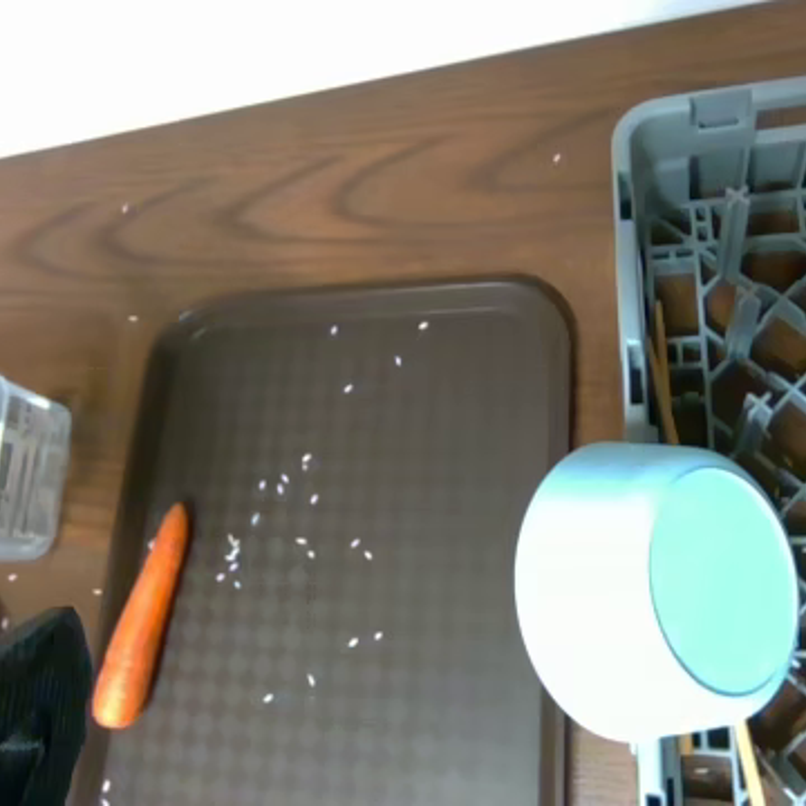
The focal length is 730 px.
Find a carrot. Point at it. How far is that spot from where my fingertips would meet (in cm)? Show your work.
Where the fingertips would meet: pixel (457, 665), depth ~ 9.5 cm
Carrot: pixel (130, 663), depth ~ 43.8 cm
Forward = object depth - fingertip depth = 43.8 - 9.5 = 34.3 cm
Right of the fingertips ~ -19.8 cm
Down from the fingertips ~ 12.6 cm
Distance = sqrt(forward**2 + right**2 + down**2) = sqrt(34.3**2 + (-19.8)**2 + 12.6**2) = 41.6 cm
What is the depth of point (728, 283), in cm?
42.6
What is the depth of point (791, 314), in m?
0.402
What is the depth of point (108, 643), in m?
0.471
